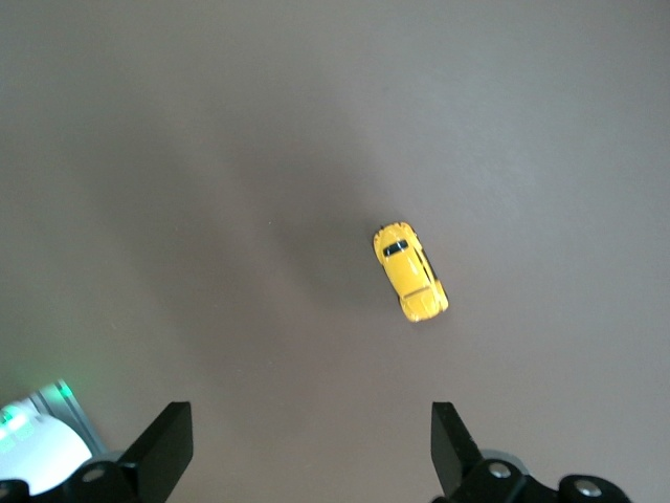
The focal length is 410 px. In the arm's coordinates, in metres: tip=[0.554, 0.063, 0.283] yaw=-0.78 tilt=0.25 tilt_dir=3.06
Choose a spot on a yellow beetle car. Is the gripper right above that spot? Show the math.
Yellow beetle car: at (399, 250)
Going straight down, the gripper lands at: (377, 252)
Error right in the picture ≈ 0.023 m
Error up in the picture ≈ 0.004 m
Picture right, in the arm's axes = (cos(yaw), sin(yaw)) = (cos(-0.78), sin(-0.78)) = (0.711, -0.703)
Picture up, in the arm's axes = (-sin(yaw), cos(yaw)) = (0.703, 0.711)
Move = error right × picture right + error up × picture up = 0.023 × (0.711, -0.703) + 0.004 × (0.703, 0.711) = (0.019, -0.013) m
Target = tip + move = (0.554, 0.063) + (0.019, -0.013) = (0.573, 0.050) m
Length of the move = √(0.019² + (-0.013)²) = 0.023 m
Lined up (within 0.02 m)? 0.023 ≥ 0.02, so no
